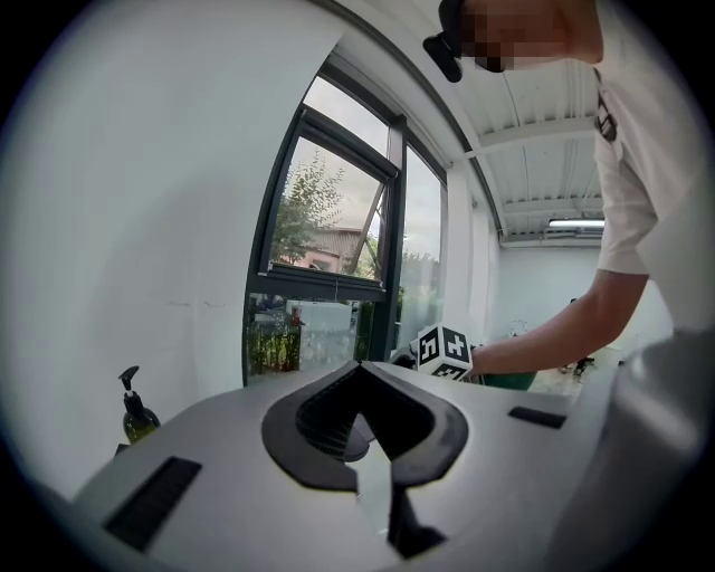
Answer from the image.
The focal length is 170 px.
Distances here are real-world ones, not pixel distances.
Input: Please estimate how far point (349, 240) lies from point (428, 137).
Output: 1.327 m.
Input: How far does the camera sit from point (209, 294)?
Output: 0.280 m.
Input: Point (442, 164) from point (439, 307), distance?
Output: 1.661 m.
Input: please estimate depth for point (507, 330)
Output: 2.955 m.
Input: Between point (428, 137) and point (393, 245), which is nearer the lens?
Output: Point (393, 245).
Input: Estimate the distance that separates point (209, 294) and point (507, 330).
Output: 4.624 m.
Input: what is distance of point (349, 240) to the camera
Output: 0.897 m.
